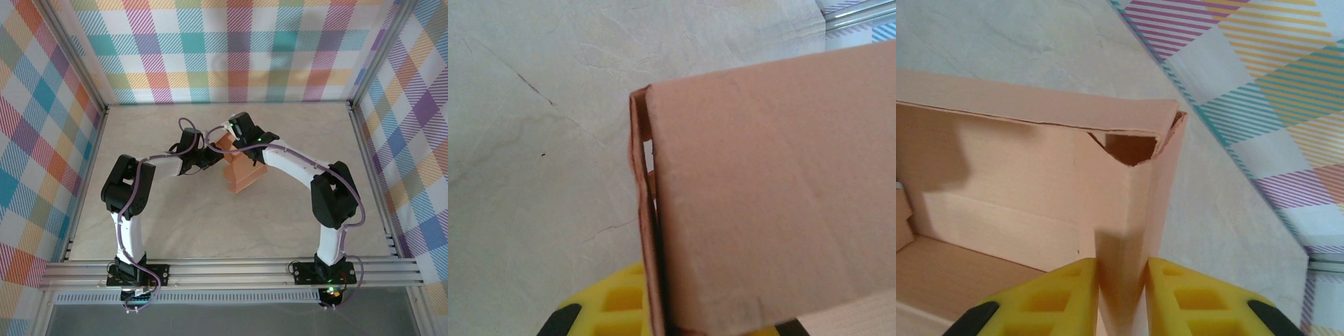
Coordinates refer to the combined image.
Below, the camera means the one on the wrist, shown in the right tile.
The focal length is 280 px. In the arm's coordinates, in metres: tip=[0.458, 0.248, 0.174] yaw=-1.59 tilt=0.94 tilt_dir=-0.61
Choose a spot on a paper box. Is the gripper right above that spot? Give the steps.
Paper box: pixel (1022, 189)
Spot straight below the gripper: (1034, 263)
Error right in the image ≈ -0.017 m
Error up in the image ≈ 0.037 m
Image right, in the arm's axes = (cos(yaw), sin(yaw)) = (cos(-1.59), sin(-1.59)) = (-0.019, -1.000)
Image up, in the arm's axes = (-sin(yaw), cos(yaw)) = (1.000, -0.019)
Move = error right × image right + error up × image up = -0.017 × (-0.019, -1.000) + 0.037 × (1.000, -0.019) = (0.037, 0.016) m
Target = tip + move = (0.458, 0.248) + (0.037, 0.016) = (0.495, 0.264) m
Distance to move = √(0.037² + 0.016²) = 0.040 m
Lined up (within 0.02 m)? 0.040 ≥ 0.02, so no
